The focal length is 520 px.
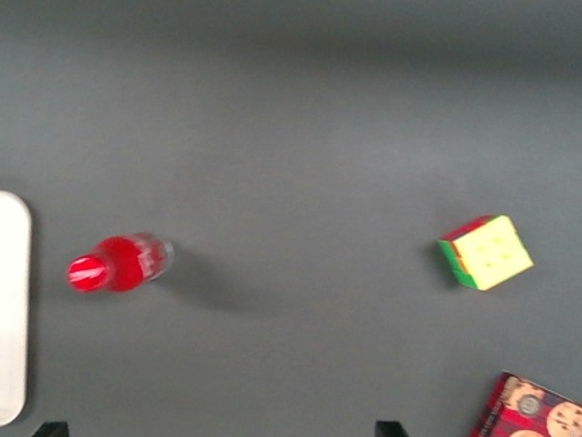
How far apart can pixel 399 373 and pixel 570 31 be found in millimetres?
408

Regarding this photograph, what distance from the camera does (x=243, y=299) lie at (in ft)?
1.872

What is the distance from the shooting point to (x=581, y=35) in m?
0.583

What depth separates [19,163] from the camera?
0.561 m

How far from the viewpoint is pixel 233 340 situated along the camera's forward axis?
57.0 centimetres

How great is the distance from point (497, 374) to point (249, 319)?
28.2cm

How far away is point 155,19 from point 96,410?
1.454 feet

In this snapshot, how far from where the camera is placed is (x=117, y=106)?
0.565 metres

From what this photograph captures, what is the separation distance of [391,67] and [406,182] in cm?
12.3

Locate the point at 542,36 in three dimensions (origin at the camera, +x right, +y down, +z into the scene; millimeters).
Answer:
(265, -191, 582)

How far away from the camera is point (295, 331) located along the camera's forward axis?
0.573 m

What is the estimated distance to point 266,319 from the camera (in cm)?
57.1

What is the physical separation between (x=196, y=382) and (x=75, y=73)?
36.9 centimetres

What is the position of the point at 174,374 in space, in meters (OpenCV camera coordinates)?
(-0.132, 0.177, 0.568)

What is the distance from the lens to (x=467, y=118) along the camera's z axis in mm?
579

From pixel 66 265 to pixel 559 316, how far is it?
0.550 meters

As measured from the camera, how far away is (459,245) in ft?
1.718

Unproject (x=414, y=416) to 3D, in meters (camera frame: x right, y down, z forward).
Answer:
(0.138, 0.222, 0.578)
